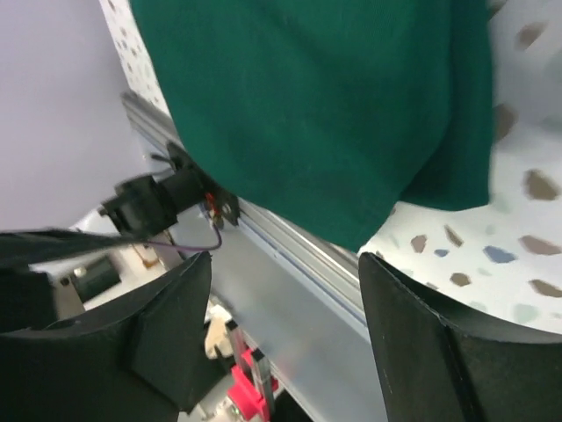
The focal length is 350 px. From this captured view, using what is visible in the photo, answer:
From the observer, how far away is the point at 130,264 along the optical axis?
2.862 metres

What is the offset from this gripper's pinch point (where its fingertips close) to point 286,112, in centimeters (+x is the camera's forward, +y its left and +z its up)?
(6.3, -0.1, 8.2)

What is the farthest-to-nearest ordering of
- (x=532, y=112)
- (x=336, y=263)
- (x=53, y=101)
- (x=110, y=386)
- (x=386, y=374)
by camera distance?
(x=53, y=101) → (x=336, y=263) → (x=532, y=112) → (x=386, y=374) → (x=110, y=386)

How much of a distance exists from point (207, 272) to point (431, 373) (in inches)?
3.62

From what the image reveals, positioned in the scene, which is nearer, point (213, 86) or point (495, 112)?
point (495, 112)

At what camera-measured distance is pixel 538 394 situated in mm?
47

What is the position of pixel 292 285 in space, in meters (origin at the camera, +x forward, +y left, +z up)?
(0.501, -0.007, -0.099)

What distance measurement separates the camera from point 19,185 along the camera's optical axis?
0.638 meters

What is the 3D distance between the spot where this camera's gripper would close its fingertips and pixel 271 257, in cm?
35.6

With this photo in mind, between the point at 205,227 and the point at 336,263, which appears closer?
the point at 336,263

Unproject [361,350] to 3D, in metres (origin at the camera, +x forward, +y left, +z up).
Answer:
(0.435, -0.093, -0.169)

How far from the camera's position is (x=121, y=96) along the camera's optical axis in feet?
2.235

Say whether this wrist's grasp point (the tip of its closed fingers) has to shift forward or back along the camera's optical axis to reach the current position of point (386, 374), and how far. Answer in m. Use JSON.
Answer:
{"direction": "back", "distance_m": 0.042}

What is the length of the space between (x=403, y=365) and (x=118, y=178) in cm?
79.6

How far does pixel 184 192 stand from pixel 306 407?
592mm

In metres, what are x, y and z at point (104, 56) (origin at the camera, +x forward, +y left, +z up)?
(0.624, 0.336, 0.292)

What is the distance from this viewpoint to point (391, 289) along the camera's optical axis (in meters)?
0.101

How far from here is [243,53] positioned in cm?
21.7

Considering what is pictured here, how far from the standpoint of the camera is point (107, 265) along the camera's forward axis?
2.692 metres

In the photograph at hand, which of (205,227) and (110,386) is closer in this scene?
(110,386)

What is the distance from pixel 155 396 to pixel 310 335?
1.602 ft

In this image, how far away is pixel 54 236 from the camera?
20.9 centimetres

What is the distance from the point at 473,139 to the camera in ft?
0.511

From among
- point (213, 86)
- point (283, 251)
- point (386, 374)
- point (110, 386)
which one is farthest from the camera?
point (283, 251)

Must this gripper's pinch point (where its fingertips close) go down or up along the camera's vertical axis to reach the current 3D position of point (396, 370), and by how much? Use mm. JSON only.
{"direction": "down", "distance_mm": 26}

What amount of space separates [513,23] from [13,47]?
0.680 meters

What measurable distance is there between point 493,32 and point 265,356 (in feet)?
2.723
